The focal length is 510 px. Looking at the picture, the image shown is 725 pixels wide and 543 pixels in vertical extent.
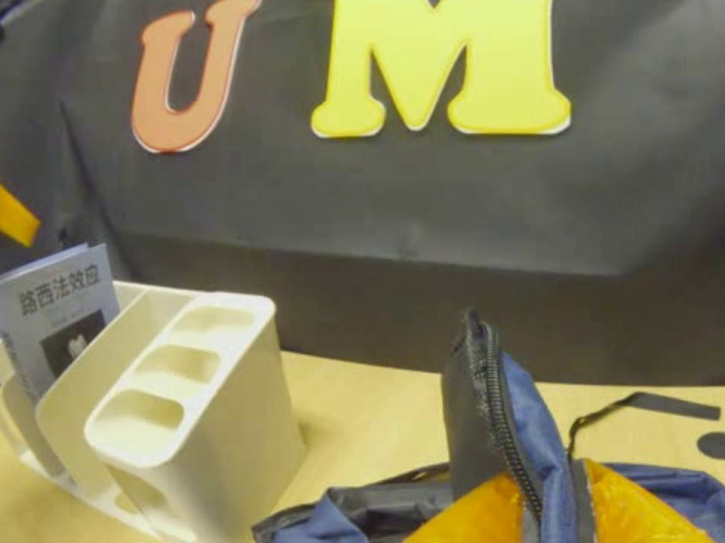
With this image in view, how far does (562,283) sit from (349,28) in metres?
0.479

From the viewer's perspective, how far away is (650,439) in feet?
1.462

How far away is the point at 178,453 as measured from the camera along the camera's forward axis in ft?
0.961

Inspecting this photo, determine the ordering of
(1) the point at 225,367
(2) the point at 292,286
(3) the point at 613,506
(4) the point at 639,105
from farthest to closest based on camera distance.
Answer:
1. (2) the point at 292,286
2. (4) the point at 639,105
3. (1) the point at 225,367
4. (3) the point at 613,506

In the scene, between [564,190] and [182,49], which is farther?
[182,49]

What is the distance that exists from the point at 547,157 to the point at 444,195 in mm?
135

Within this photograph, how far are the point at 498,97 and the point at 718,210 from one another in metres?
0.290

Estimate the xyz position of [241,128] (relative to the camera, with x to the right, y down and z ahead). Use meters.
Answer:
(-0.202, -0.244, 0.746)

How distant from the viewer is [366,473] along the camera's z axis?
469mm

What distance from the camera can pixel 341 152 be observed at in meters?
0.661

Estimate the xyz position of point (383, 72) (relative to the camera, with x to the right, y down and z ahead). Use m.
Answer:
(0.010, -0.288, 0.611)

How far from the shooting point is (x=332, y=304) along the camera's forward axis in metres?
0.718

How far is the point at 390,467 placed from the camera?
473 millimetres

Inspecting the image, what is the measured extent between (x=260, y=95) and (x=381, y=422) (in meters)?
0.546

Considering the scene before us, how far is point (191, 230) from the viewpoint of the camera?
2.729 feet

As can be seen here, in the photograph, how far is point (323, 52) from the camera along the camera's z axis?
25.65 inches

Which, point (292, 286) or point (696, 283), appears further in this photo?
point (292, 286)

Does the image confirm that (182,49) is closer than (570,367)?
No

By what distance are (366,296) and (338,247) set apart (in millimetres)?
83

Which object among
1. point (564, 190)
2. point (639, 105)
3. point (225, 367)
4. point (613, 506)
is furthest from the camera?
point (564, 190)

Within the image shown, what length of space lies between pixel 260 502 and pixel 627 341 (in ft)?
1.503

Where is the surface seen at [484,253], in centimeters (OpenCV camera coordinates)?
(14.4, -2.5, 58.3)

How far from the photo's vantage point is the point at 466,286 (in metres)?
0.606
